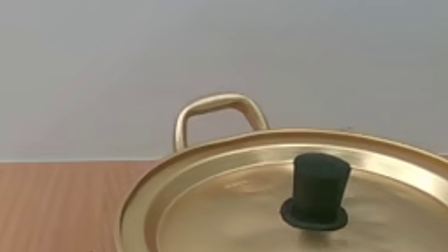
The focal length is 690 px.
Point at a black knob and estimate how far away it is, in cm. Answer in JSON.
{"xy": [320, 175], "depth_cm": 26.7}
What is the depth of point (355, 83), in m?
0.47
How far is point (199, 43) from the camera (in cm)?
45.5
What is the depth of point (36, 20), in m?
0.45
